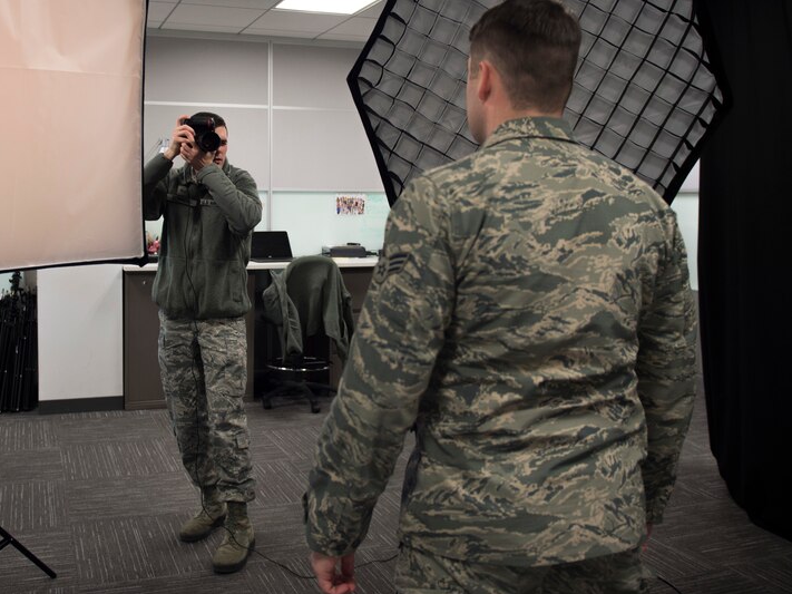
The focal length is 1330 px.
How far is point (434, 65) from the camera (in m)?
2.62
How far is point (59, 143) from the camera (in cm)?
320.8
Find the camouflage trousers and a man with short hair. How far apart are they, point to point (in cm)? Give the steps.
Camouflage trousers: at (520, 583), depth: about 252.7 cm
Man with short hair: at (514, 356), depth: about 250.1 cm
Gap in the image plane: about 43.4 cm
Depth gap = 252.7 - 250.1 = 2.6 cm
Total distance = sqrt(gap in the image plane^2 + depth gap^2) = sqrt(43.4^2 + 2.6^2) = 43.5 cm
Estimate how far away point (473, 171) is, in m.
2.51
